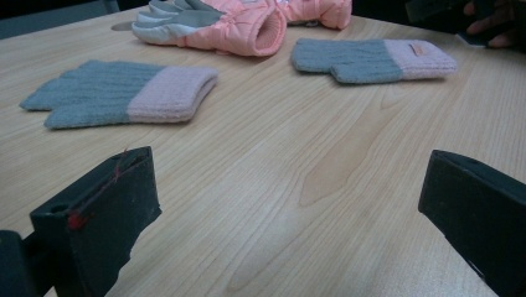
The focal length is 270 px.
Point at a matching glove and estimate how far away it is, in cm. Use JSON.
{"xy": [108, 93], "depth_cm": 23.3}
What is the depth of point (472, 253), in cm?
7.2
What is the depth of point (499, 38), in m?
0.32
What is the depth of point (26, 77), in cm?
28.1
